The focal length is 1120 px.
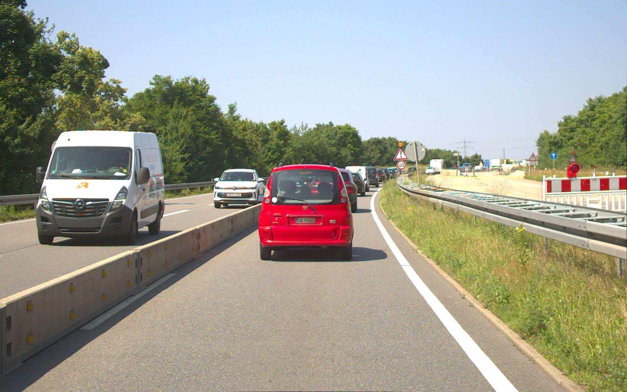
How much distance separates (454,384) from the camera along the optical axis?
8.09 m

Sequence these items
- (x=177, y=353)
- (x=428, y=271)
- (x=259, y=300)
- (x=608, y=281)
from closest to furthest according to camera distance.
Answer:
(x=177, y=353) → (x=608, y=281) → (x=259, y=300) → (x=428, y=271)

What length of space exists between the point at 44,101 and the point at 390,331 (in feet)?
135

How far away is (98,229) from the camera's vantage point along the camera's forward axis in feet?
78.8

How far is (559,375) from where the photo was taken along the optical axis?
826 centimetres

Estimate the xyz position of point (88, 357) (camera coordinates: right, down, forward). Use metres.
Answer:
(-1.85, 1.37, 9.30)

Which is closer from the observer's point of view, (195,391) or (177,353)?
(195,391)

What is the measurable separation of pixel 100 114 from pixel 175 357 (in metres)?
57.7

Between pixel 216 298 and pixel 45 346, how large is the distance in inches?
185

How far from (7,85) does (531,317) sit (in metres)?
40.5

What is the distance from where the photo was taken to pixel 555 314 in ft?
33.3

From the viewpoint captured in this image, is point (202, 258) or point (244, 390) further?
point (202, 258)

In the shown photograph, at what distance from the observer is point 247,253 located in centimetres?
2075

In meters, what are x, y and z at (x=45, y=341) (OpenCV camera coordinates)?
(-2.12, 1.18, 8.92)

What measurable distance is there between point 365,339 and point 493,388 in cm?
231

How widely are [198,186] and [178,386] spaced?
208 feet

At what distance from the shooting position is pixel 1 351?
8.00 m

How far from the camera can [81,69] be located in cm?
4949

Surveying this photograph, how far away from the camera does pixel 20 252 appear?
20.7 m

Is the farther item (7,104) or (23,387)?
(7,104)

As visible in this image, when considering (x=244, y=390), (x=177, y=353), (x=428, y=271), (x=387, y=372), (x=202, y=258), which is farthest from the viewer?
(x=202, y=258)

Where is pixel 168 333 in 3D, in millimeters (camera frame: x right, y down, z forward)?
(-1358, 1328, 10601)

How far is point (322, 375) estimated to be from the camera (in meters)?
8.53
